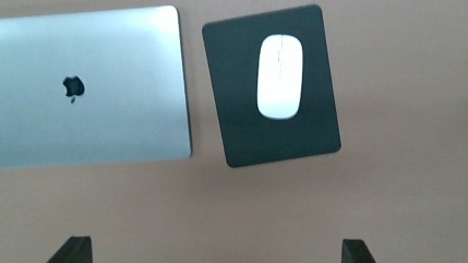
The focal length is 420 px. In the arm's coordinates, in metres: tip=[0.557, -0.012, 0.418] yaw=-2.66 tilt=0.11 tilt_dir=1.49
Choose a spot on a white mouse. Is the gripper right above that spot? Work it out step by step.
White mouse: pixel (280, 59)
Spot straight below the gripper: (254, 79)
Gap right in the picture ≈ 0.037 m
Gap up in the picture ≈ 0.027 m
Picture right, in the arm's axes = (cos(yaw), sin(yaw)) = (cos(-2.66), sin(-2.66)) = (-0.886, -0.463)
Picture up, in the arm's axes = (-sin(yaw), cos(yaw)) = (0.463, -0.886)
Move = gap right · picture right + gap up · picture up = 0.037 · (-0.886, -0.463) + 0.027 · (0.463, -0.886) = (-0.020, -0.041) m
Target = tip + move = (0.557, -0.012) + (-0.020, -0.041) = (0.537, -0.053) m
Distance to move = √((-0.020)² + (-0.041)²) = 0.046 m
Lined up (within 0.02 m)? 0.046 ≥ 0.02, so no
